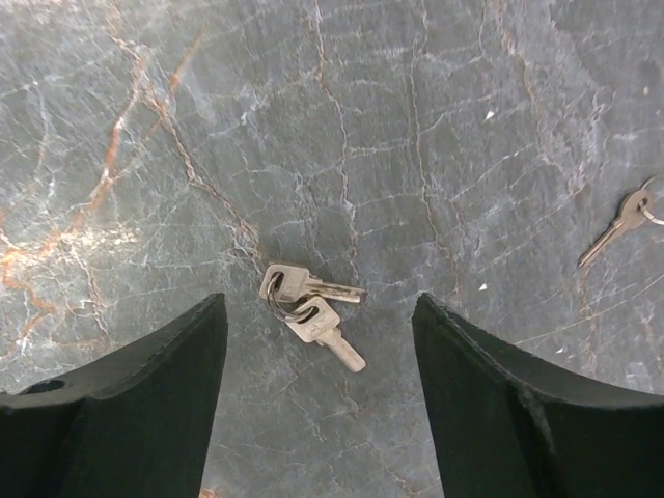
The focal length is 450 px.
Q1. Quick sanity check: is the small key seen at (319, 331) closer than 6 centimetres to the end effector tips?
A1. Yep.

